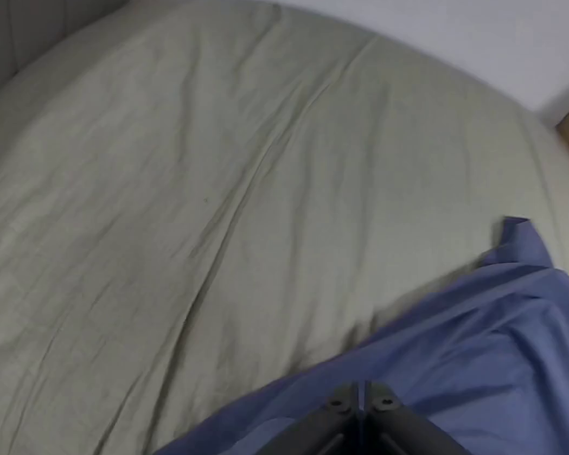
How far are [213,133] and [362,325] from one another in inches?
10.74

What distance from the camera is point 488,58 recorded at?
2.366 feet

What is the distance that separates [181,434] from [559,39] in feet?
4.04

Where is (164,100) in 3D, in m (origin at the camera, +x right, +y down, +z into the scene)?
(-0.169, -0.172, 0.389)

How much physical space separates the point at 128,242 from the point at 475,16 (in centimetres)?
98.4

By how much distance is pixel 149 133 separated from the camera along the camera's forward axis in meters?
0.35

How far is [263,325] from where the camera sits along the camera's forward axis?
9.53 inches

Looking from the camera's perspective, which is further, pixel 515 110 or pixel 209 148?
pixel 515 110

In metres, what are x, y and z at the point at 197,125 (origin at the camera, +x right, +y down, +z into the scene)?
(-0.111, -0.125, 0.366)

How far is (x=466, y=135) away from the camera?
500 millimetres

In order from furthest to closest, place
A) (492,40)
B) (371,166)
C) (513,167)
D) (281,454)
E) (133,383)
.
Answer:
(492,40) → (513,167) → (371,166) → (133,383) → (281,454)

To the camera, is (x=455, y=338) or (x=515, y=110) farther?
(x=515, y=110)

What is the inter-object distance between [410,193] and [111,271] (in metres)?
0.34

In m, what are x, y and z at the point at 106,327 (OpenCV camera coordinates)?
(-0.148, 0.074, 0.220)

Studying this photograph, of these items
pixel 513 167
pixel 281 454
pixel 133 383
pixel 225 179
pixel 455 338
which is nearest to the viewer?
pixel 281 454

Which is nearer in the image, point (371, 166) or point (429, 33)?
point (371, 166)

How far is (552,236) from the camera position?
38.8 centimetres

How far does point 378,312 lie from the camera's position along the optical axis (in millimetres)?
262

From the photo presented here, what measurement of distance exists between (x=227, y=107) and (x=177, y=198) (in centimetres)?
16.4

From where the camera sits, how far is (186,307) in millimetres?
241

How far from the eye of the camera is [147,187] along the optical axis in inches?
11.91

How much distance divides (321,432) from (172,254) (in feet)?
0.73

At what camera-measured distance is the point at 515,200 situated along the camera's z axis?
16.36 inches
